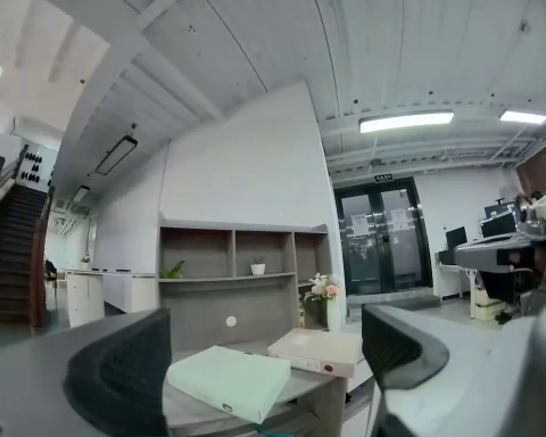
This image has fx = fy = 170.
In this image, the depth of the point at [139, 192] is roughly 224 cm.
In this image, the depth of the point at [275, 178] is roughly 136 cm.
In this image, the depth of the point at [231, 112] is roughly 179 cm.
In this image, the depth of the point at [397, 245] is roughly 307 cm.
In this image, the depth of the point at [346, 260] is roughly 338 cm.
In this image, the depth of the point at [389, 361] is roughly 6 cm.
